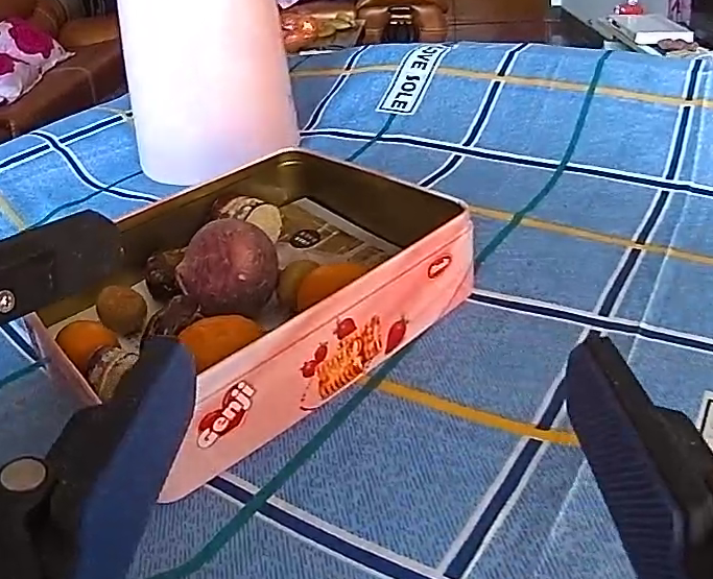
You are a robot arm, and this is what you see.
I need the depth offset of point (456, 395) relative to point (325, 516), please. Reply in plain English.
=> The depth of point (456, 395) minus the depth of point (325, 516) comes out to 0.047 m.
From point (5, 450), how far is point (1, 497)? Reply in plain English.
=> Measured in 3D, the distance from point (5, 450) to point (1, 497) is 0.220 m.
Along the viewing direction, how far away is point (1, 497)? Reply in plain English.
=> Judging by eye, point (1, 497) is 0.074 m from the camera.
